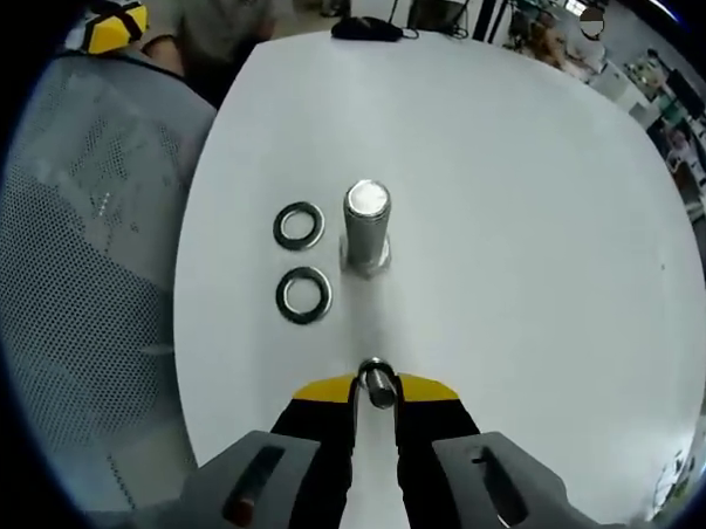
### How far is it from the small silver steel washer at (377,384) over to the upright threaded steel stud at (367,229)? Report lengths in centimeters. Just the number.
7.6

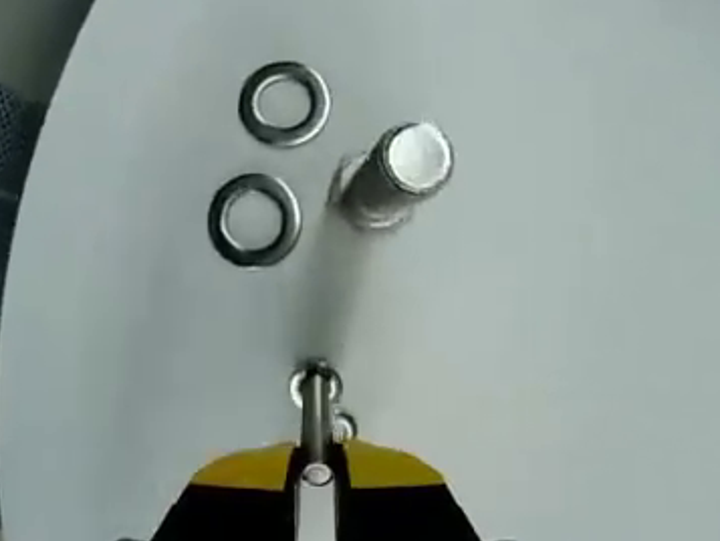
### How far is it from the spot at (130,525) over to the stud at (392,174)? Report lengths in centimeters. Just the number.
19.7

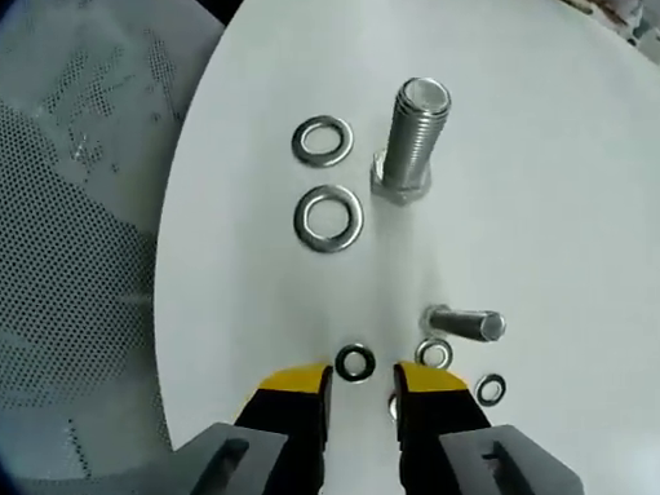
### How far is it from the smaller bolt at (465,322) over to the large threaded stud at (412,138)? Report lengths in centimeters. Just the number.
6.8

